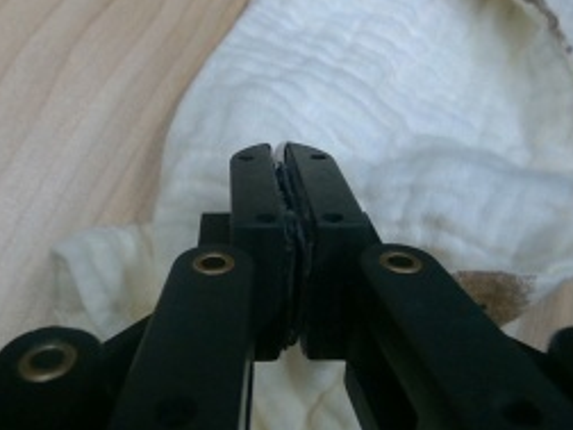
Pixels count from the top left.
Tell me if the spot at [387, 7] is farther away than the spot at [367, 262]. yep
How far does the spot at [483, 44] lie from the point of view of this shot in millimetres? roughly 188 millimeters
Note to self: check how much farther the spot at [460, 60] is from the camera than the spot at [374, 376]. In millimetres, please. roughly 107 millimeters
How far is the spot at [57, 73] from the spot at [367, 262] in millimetres? roughly 120 millimeters
